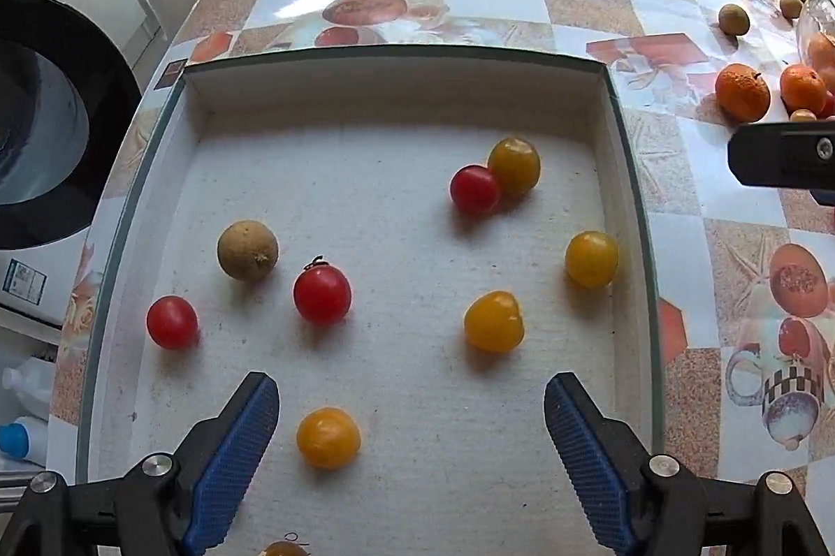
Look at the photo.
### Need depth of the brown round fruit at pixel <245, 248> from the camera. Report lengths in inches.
6.0 in

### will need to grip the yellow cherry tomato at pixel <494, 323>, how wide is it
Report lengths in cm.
2.0 cm

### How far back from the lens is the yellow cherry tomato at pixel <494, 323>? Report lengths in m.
0.145 m

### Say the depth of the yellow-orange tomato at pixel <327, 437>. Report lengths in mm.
134 mm

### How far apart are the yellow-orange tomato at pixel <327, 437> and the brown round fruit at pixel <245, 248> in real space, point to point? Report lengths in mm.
75 mm

